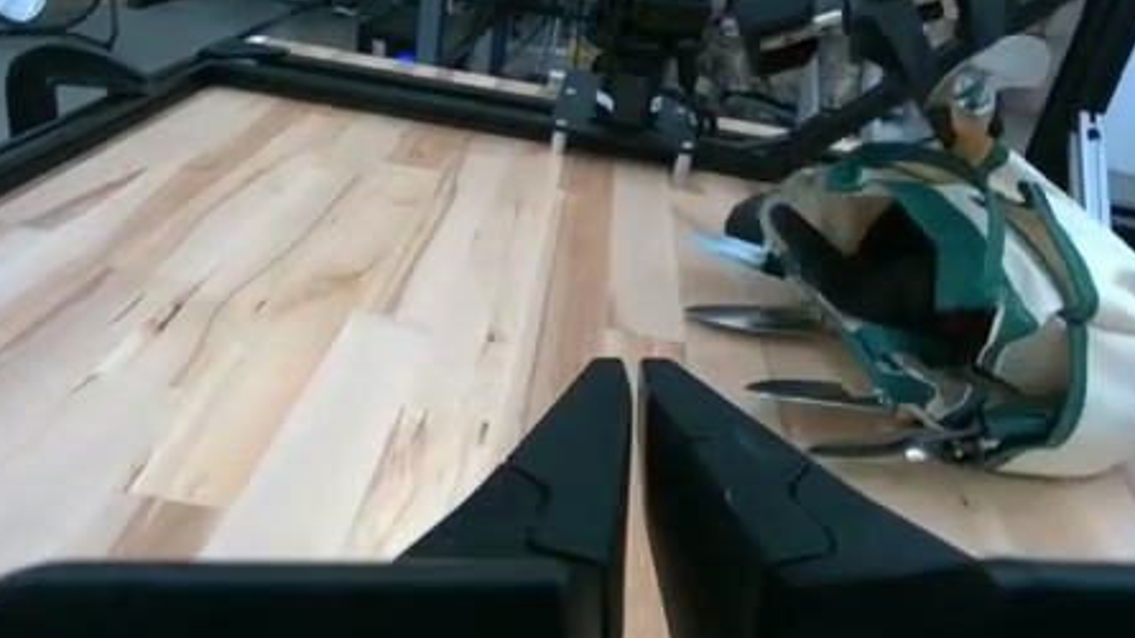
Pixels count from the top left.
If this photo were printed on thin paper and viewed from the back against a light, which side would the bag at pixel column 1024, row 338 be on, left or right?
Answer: left
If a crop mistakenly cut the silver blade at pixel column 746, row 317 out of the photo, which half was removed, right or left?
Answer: right
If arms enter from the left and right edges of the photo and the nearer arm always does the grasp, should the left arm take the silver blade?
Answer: no
